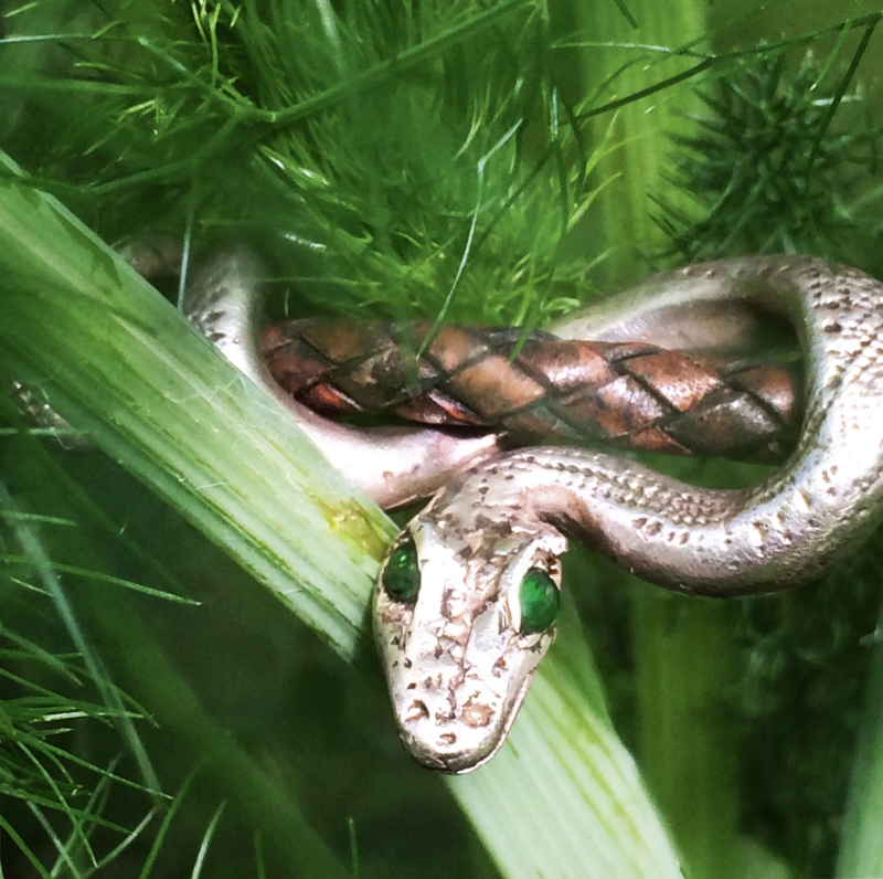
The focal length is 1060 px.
If you measured straight from pixel (795, 712) to the braided leather cord at (539, 385) with a ruler, what would you get? Answer in a sentence. Measured in 3D, the distance from pixel (795, 712) to the braided leather cord at (539, 385) is 0.032 metres.
Estimate the true distance between pixel (149, 218) and pixel (499, 474). Answer in a sentence. A straight line from pixel (149, 218) to pixel (499, 474) would be 0.023 metres long.
How far does the braided leather cord at (539, 385) lie from the point of view of this shot? Answer in a sentence. From the lens, the braided leather cord at (539, 385) is about 0.053 metres away.
Give me the range from the camera to pixel (795, 712). Answer in a sentence. In camera coordinates, pixel (795, 712) has a depth of 0.070 metres.
